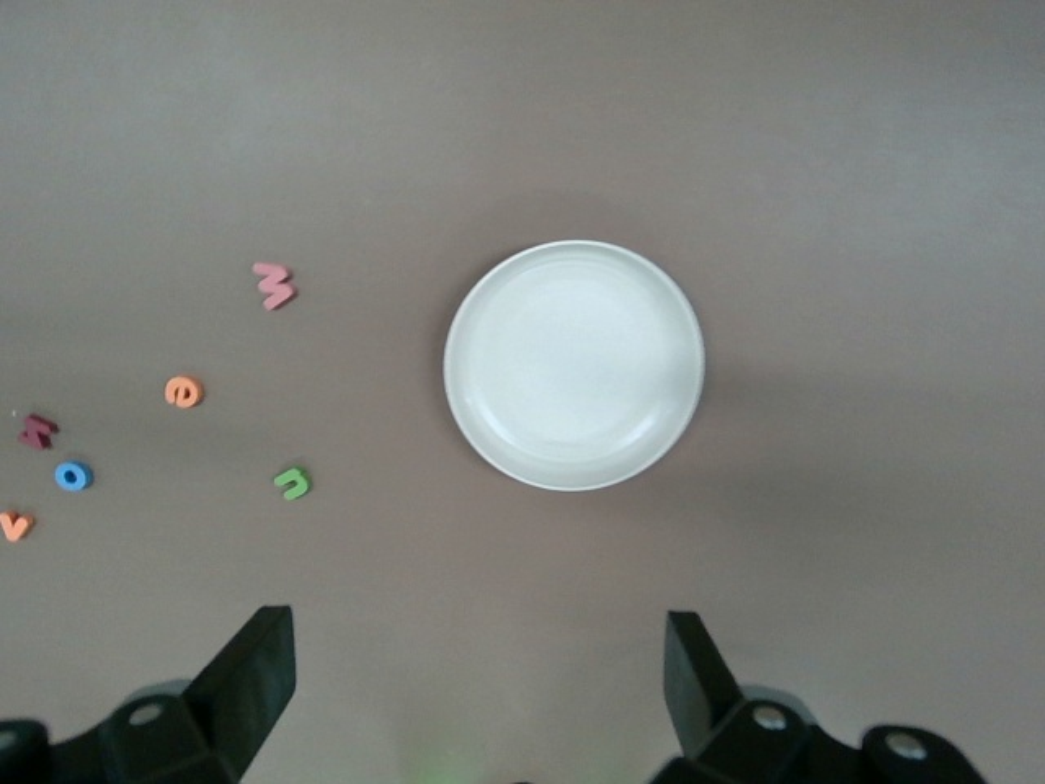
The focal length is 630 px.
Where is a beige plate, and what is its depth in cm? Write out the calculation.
Location: (575, 366)
Endpoints: (443, 365), (704, 365)
Apparent size = 704 - 443 = 261 px
Physical size: about 20.1 cm
Distance from the camera = focal length * physical size / apparent size = 630 * 20.1 / 261 = 48.5 cm
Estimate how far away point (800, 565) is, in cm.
55.8
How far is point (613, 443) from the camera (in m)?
0.522
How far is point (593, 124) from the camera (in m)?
0.464
